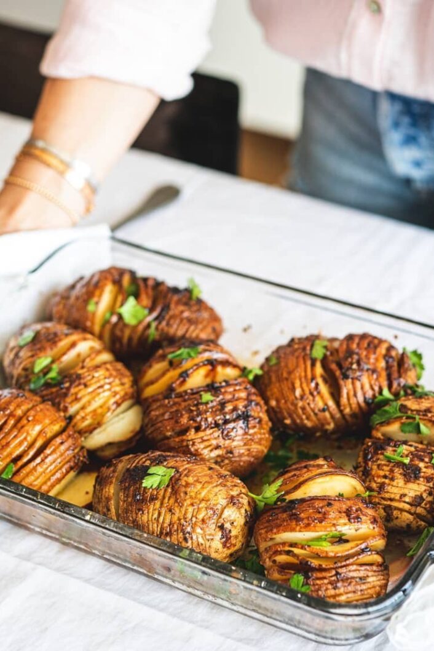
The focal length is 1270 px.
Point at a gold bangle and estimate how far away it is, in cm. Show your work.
Pixel: (62, 171)
Edges: (24, 144), (94, 203)
Span in the image = sqrt((94 - 24)^2 + (203 - 144)^2) = 92 px
Physical span: about 6.0 cm
Depth = focal length * physical span / span in the image = 1270 * 6.0 / 92 = 82.8 cm
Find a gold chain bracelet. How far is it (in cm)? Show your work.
Pixel: (43, 194)
Edges: (10, 176), (79, 217)
Span in the image = sqrt((79 - 10)^2 + (217 - 176)^2) = 80 px
Physical span: about 5.2 cm
Depth = focal length * physical span / span in the image = 1270 * 5.2 / 80 = 82.5 cm
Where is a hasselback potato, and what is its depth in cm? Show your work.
Pixel: (133, 311)
Edges: (51, 301), (220, 323)
Span in the image = sqrt((220 - 51)^2 + (323 - 301)^2) = 170 px
Physical span: about 10.4 cm
Depth = focal length * physical span / span in the image = 1270 * 10.4 / 170 = 77.7 cm
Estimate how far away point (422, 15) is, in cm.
82.0
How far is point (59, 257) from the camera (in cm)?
80.8
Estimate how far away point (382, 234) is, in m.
0.945
